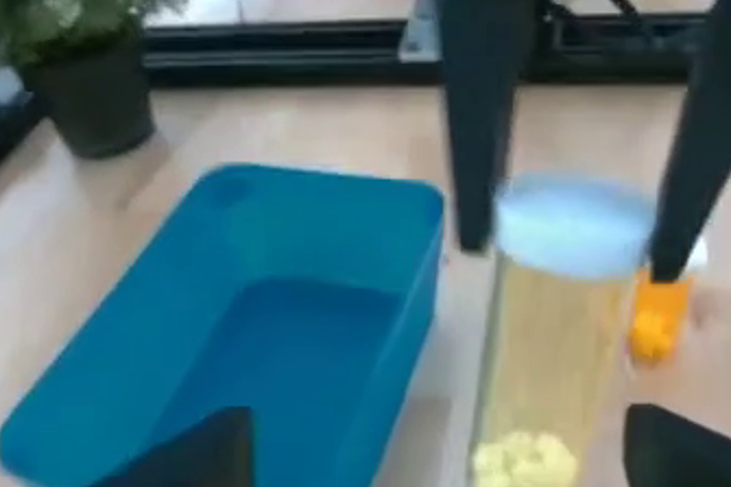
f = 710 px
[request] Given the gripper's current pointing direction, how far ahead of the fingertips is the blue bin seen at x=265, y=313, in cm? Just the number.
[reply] 25.4
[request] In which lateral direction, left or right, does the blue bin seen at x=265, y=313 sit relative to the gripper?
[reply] left
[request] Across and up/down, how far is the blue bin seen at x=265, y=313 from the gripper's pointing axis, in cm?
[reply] left 7.1, down 7.0
